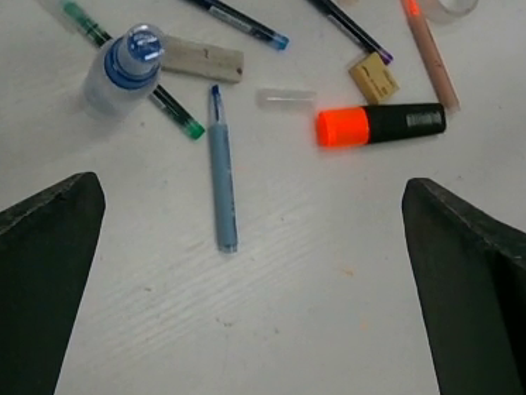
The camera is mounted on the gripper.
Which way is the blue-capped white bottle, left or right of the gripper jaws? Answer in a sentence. Compared with the jaws, the blue-capped white bottle is off to the left.
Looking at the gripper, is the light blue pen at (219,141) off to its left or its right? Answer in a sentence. With the gripper as reference, the light blue pen at (219,141) sits to the left.
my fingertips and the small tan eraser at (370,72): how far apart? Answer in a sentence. The Euclidean distance from the gripper fingertips to the small tan eraser at (370,72) is 26.2 cm.
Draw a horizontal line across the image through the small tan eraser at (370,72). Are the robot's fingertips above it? No.
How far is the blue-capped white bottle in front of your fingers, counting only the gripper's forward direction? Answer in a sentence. Projected onto the approach axis, the distance from the fingertips to the blue-capped white bottle comes to 8.2 cm.
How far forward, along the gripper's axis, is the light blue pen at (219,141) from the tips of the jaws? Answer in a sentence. The approach depth from the fingertips to the light blue pen at (219,141) is about 13.4 cm.
